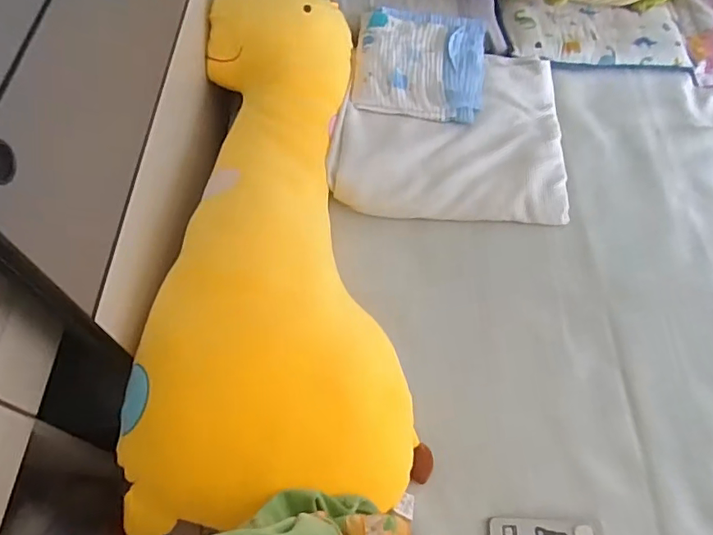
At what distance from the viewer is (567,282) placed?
0.985 meters

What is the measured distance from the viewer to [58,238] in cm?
66.5

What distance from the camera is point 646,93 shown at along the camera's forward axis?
1226 mm

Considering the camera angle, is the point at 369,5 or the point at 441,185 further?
the point at 369,5

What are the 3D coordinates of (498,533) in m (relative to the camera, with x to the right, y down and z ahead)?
(0.211, 0.395, 0.752)

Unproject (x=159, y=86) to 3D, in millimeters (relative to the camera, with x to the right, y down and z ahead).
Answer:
(-314, -291, 854)

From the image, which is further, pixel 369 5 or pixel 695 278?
pixel 369 5

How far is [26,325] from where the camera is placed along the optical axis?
664mm

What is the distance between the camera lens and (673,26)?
1.260m

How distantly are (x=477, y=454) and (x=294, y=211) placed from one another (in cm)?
49.1

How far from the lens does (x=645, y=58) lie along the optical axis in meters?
1.232

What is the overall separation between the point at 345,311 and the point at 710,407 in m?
0.652

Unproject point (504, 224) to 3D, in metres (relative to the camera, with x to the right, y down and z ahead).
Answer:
(0.295, -0.086, 1.010)

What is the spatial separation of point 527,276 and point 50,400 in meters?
0.801

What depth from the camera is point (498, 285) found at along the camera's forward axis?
0.942m

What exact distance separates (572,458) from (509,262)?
35.7 centimetres

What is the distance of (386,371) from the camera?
0.722 m

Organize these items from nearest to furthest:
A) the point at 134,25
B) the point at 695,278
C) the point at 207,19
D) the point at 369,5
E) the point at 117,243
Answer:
the point at 117,243
the point at 134,25
the point at 695,278
the point at 207,19
the point at 369,5

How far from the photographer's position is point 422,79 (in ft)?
3.589

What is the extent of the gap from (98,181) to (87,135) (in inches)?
2.37

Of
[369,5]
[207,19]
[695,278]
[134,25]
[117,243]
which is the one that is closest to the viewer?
[117,243]

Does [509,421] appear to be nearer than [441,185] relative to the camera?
Yes

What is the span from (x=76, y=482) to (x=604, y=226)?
46.40 inches
